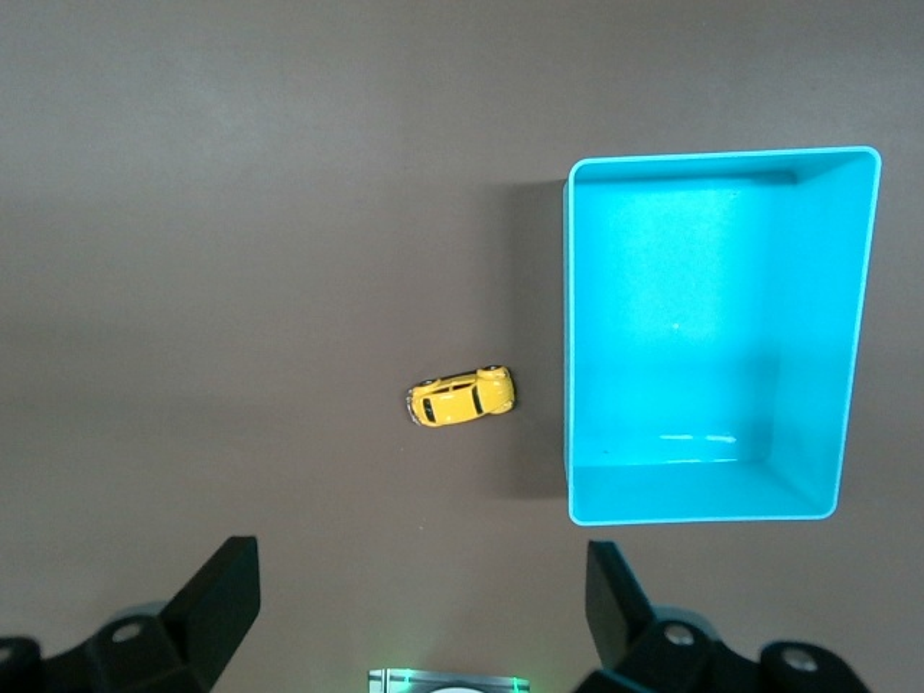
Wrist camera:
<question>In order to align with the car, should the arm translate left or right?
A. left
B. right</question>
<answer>B. right</answer>
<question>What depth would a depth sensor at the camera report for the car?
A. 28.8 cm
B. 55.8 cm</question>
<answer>B. 55.8 cm</answer>
